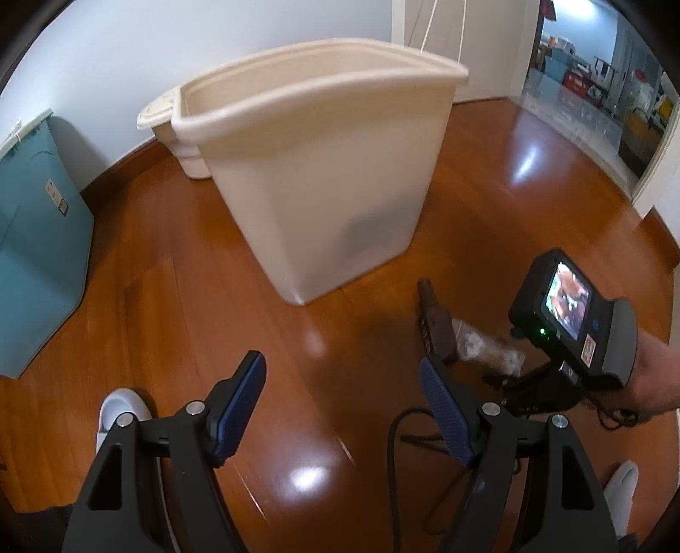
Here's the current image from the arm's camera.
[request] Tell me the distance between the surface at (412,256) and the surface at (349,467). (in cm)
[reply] 28.7 cm
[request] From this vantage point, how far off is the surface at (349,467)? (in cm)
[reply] 23.8 cm
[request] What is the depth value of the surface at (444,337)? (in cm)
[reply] 27.9 cm
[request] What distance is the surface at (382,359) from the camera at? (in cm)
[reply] 29.7 cm
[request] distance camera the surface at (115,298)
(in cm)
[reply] 35.6 cm
